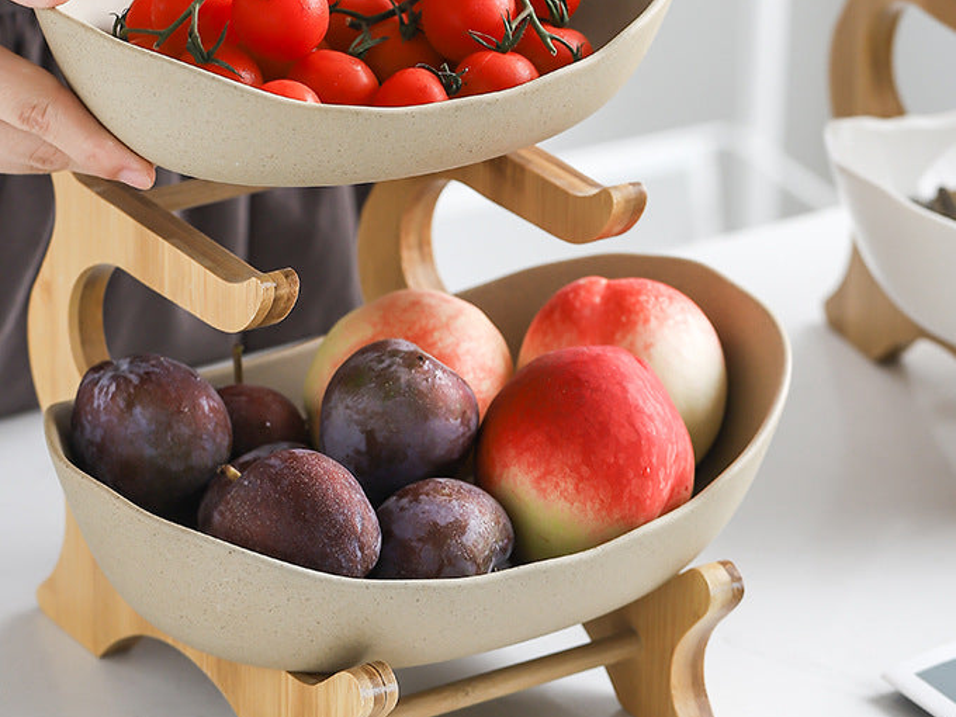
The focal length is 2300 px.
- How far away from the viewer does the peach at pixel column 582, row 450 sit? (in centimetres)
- around 77.6 centimetres
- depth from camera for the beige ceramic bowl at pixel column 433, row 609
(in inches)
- around 29.5 inches
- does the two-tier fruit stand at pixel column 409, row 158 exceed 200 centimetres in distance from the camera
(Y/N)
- N
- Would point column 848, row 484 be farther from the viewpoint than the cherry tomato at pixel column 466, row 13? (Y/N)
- Y
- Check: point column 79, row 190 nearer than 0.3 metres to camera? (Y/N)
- N
